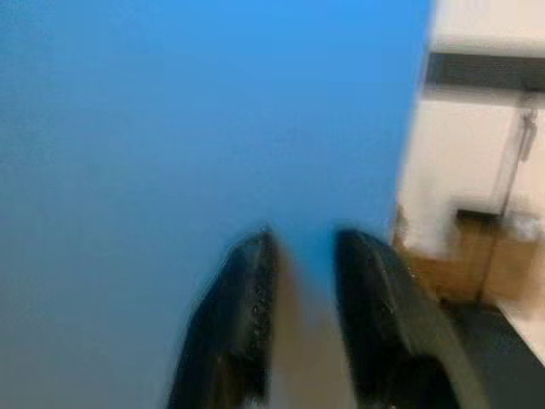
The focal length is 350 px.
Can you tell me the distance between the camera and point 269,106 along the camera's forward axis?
101 mm

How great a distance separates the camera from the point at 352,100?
97 millimetres

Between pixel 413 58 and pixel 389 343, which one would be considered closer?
pixel 389 343

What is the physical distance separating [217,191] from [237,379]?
0.058 metres

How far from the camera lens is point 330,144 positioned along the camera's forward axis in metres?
0.099

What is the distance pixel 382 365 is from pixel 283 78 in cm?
7.6

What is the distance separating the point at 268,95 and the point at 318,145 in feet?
0.067

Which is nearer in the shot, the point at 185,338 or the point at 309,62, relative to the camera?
the point at 185,338

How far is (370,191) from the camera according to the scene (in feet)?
0.315

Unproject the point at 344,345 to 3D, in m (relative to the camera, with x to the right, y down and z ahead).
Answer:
(0.017, 0.035, 0.084)

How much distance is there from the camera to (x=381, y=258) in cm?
8.5

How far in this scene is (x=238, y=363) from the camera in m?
0.067

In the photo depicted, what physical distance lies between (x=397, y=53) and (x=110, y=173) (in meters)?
0.095

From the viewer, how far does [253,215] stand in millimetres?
109

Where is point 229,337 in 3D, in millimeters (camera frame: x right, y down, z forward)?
(-9, 26, 67)

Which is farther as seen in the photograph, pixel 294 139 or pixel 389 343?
pixel 294 139

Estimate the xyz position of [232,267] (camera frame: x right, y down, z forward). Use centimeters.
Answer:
(-1.0, 1.5, 8.1)

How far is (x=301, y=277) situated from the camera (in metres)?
0.105

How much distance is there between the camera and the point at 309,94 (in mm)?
98
